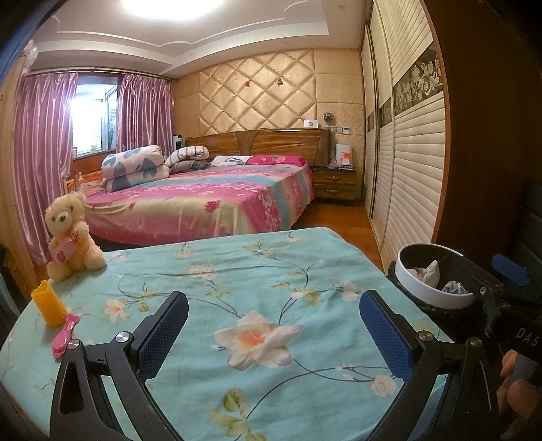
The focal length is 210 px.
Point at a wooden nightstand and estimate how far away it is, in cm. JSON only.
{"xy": [335, 184], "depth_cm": 216.1}
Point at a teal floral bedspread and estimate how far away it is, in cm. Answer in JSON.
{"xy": [273, 356], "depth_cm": 19.7}
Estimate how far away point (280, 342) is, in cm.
21.5
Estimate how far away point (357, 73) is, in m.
1.84
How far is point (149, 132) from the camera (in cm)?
215.9
